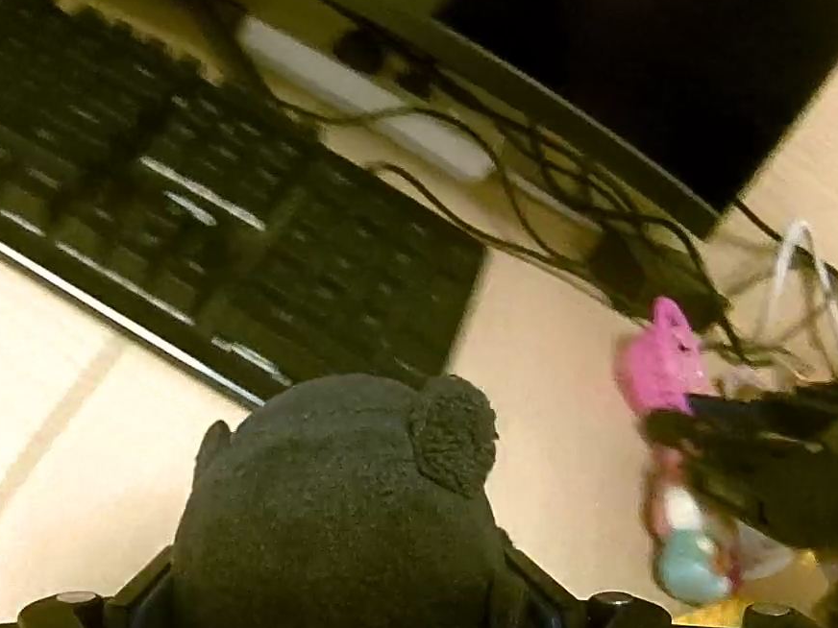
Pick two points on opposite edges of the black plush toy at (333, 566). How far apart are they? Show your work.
Real size ≈ 5.6 cm
Endpoints: (173, 570), (509, 563)
Apparent size = √((509 − 173)² + (570 − 563)²) = 336 px
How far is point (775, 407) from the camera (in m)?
0.312
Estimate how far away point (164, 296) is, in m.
0.235
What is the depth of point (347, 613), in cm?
10.5
